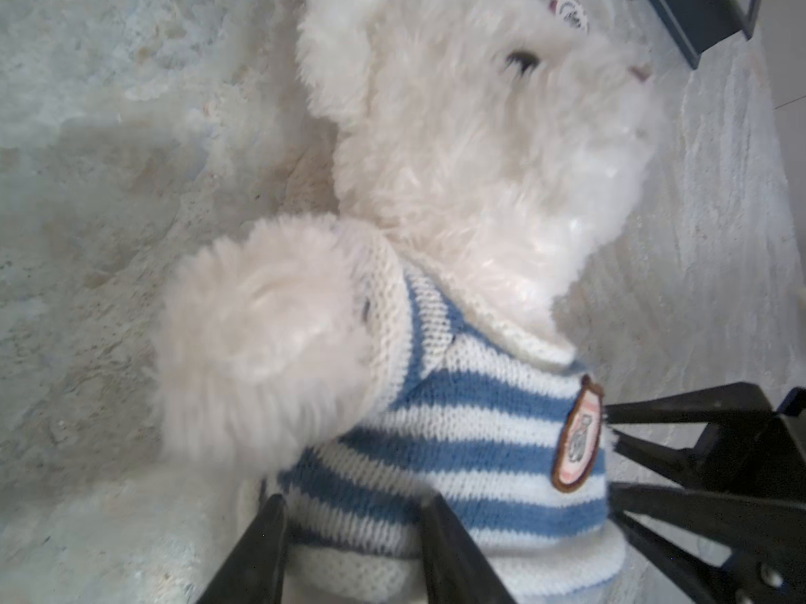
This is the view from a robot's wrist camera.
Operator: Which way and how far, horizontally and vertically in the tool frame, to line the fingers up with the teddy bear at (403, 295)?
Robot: right: 13 mm / up: 52 mm
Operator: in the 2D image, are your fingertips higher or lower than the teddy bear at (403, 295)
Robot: lower
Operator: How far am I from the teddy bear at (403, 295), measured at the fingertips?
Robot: around 56 mm
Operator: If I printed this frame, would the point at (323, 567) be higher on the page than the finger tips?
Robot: no
